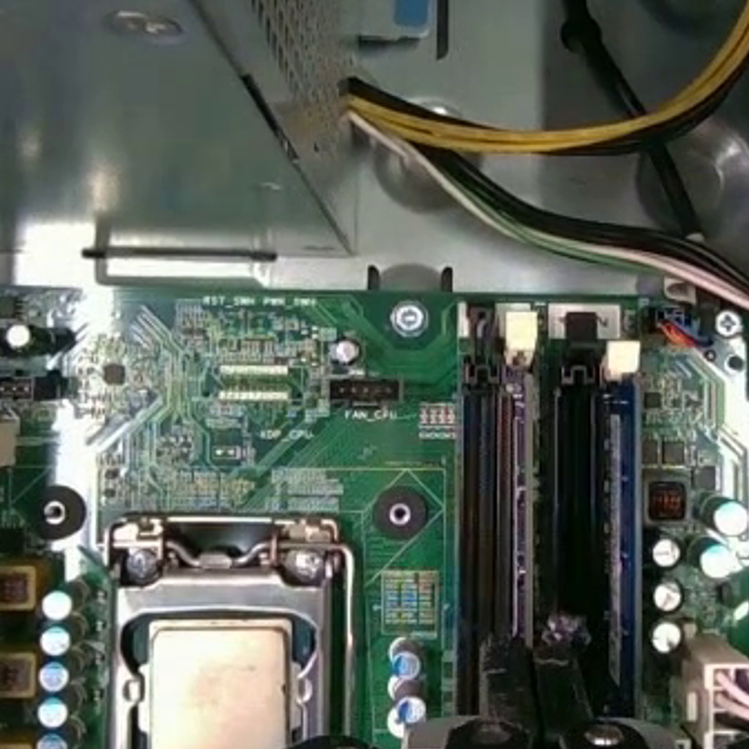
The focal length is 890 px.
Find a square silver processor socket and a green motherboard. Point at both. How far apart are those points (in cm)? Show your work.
Square silver processor socket: pixel (215, 716), depth ≈ 18.7 cm
Green motherboard: pixel (16, 478), depth ≈ 19.3 cm
Offset in the image plane ≈ 6.7 cm
Depth offset = 19.3 - 18.7 = 0.6 cm
Straight-line distance = sqrt(offset in the image plane^2 + depth offset^2) = sqrt(6.7^2 + 0.6^2) = 6.7 cm
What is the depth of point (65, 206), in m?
0.149
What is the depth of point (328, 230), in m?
0.170
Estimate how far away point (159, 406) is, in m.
0.196
